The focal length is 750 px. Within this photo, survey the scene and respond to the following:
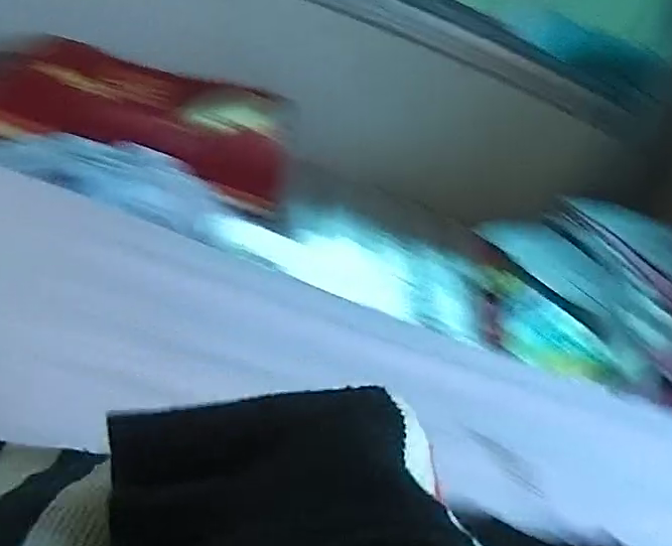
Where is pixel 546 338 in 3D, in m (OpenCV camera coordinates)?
(0.374, 0.115, 1.298)

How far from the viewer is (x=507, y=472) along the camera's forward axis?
432 millimetres

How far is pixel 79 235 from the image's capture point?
19.03 inches

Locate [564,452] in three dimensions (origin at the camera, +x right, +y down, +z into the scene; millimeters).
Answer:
(154, 121, 482)

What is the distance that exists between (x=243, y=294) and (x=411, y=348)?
0.127 meters

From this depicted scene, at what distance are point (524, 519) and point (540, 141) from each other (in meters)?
1.694

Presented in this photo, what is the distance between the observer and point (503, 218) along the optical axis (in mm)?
2029

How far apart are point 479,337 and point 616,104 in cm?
97.9

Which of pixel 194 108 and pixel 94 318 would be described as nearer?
pixel 94 318

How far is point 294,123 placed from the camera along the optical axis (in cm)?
187.8

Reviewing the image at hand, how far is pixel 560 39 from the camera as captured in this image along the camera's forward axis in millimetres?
2073

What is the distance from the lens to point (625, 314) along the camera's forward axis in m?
1.173

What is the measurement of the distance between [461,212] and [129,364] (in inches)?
67.06

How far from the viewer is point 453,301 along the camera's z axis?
1.459 meters

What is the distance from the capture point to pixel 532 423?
50.1cm

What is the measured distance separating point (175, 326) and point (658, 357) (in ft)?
2.796

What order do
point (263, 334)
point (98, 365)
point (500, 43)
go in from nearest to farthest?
1. point (98, 365)
2. point (263, 334)
3. point (500, 43)

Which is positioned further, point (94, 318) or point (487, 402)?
point (487, 402)

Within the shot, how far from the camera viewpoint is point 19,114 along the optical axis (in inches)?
49.43

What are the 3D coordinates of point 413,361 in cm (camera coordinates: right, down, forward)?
(5.3, 6.1, 51.4)

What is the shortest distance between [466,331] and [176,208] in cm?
66.8

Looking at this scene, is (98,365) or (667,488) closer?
(98,365)

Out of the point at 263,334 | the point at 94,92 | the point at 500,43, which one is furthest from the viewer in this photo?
the point at 500,43
